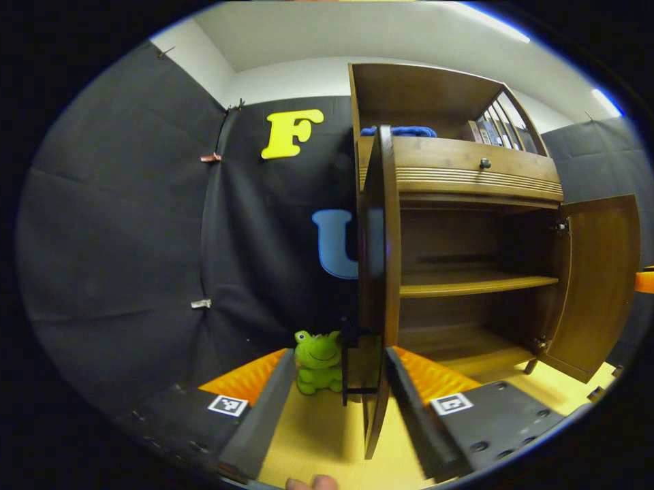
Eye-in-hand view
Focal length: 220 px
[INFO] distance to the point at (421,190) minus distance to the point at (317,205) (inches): -18
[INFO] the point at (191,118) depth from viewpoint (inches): 26
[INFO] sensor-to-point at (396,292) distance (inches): 6
